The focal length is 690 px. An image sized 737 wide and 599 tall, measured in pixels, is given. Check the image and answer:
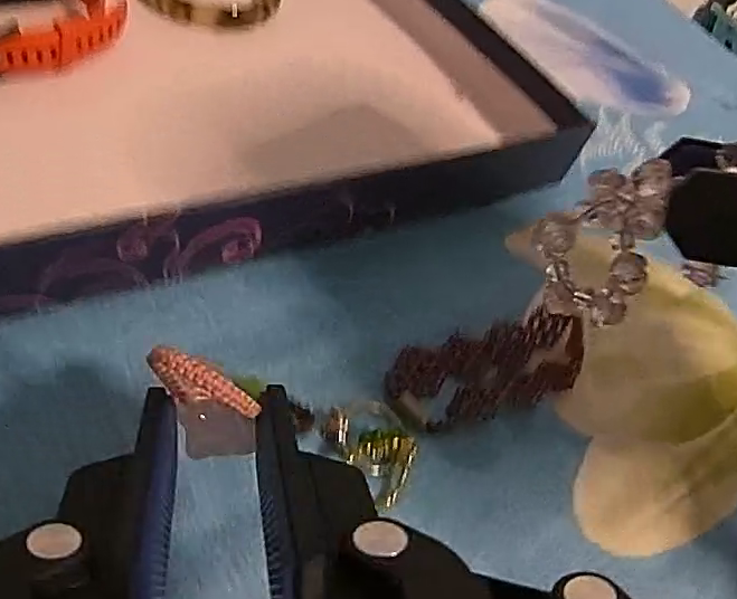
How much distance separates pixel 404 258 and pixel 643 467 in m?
0.101

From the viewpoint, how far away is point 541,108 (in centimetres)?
27.0

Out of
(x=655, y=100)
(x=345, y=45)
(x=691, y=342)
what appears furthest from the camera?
(x=655, y=100)

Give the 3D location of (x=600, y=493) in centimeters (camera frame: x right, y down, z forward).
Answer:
(6.9, 5.6, 18.7)

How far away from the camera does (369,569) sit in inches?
3.15

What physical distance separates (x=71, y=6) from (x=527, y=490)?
0.237m

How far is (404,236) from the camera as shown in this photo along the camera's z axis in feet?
0.731

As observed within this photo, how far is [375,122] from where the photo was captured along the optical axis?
25.6 cm

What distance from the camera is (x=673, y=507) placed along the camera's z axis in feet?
0.631

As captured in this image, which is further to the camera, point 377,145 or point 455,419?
point 377,145

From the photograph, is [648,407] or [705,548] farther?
[648,407]

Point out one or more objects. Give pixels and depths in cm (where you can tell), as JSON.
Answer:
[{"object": "clear crystal bead bracelet", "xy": [608, 240]}, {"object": "dark red beaded bracelet", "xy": [487, 368]}, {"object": "orange watch", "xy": [27, 16]}, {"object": "dark blue tray", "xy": [96, 260], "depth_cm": 15.4}, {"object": "pink woven bracelet", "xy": [199, 379]}, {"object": "green-and-gold ring", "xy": [375, 440]}]

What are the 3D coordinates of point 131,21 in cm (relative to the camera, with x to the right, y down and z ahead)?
(-9.1, -11.0, 24.5)

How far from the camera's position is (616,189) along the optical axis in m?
0.145

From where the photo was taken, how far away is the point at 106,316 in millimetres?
165

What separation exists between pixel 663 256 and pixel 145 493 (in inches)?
9.41

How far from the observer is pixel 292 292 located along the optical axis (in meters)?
0.192
